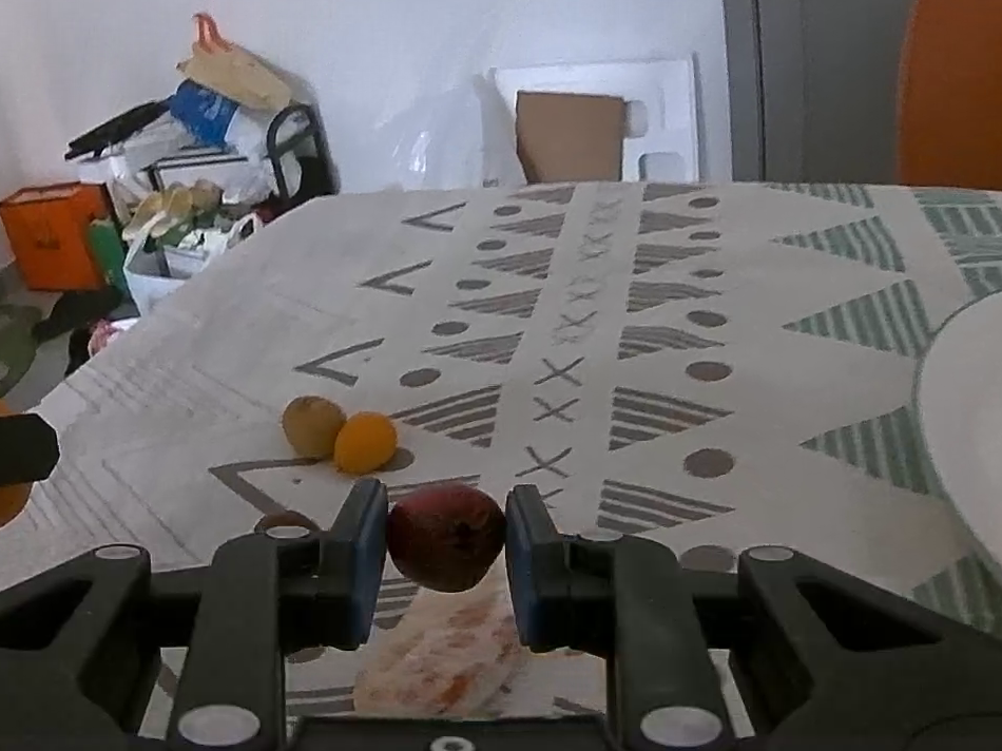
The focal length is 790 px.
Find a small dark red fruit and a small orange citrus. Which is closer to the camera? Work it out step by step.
Small dark red fruit: pixel (443, 530), depth ≈ 12.4 cm
Small orange citrus: pixel (367, 440), depth ≈ 31.2 cm
Comparison: 12.4 < 31.2
Answer: small dark red fruit
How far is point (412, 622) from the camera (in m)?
0.23
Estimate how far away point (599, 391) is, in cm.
32.6
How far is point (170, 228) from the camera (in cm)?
185.6
